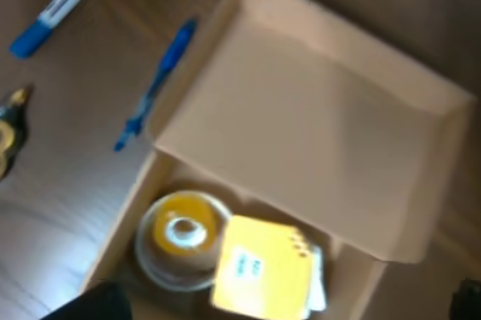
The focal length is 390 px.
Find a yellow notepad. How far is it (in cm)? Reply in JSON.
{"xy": [265, 261], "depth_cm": 33.2}
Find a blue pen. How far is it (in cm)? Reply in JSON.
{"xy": [163, 67], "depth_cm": 36.7}
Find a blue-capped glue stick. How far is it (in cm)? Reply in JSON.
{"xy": [27, 47], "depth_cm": 35.0}
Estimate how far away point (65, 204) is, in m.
0.364
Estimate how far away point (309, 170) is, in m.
0.291
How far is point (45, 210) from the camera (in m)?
0.362
